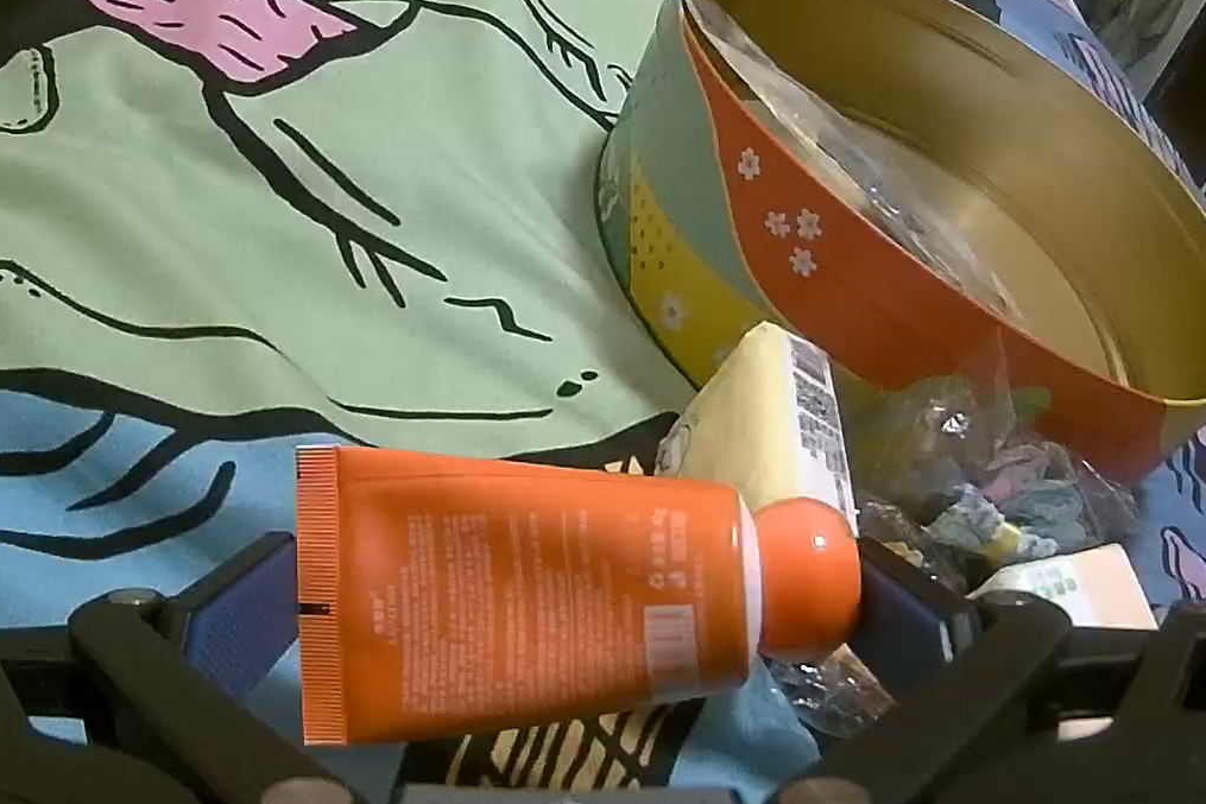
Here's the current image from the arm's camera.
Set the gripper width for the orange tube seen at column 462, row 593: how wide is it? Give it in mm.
Somewhere near 36 millimeters.
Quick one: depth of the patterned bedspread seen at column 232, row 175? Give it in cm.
The camera is 26.1 centimeters from the patterned bedspread seen at column 232, row 175.
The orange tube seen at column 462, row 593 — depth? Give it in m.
It's roughly 0.120 meters from the lens.
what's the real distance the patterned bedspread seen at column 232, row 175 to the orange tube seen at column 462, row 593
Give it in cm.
Somewhere around 18.8 centimeters.
